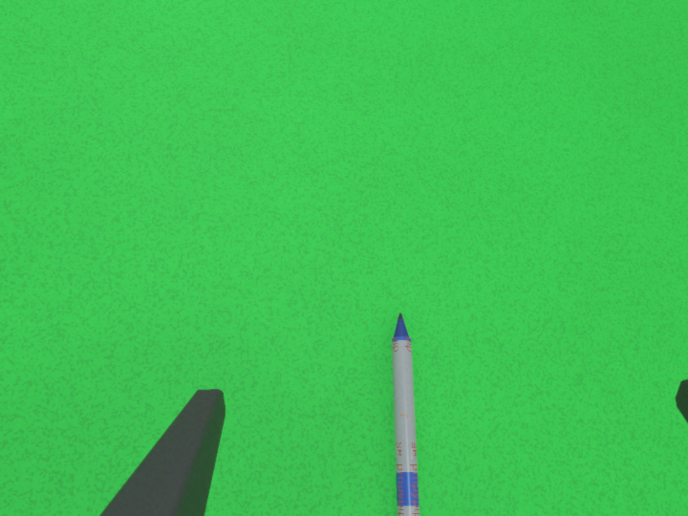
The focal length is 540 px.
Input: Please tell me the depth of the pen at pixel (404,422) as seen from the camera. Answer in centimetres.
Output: 20.1 cm
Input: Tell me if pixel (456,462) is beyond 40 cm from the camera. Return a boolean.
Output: False
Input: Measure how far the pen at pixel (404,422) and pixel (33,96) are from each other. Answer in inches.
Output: 8.2 in
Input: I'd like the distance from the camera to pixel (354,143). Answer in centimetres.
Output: 25.8 cm
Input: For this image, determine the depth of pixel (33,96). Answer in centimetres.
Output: 23.4 cm
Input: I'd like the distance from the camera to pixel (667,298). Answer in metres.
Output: 0.257 m
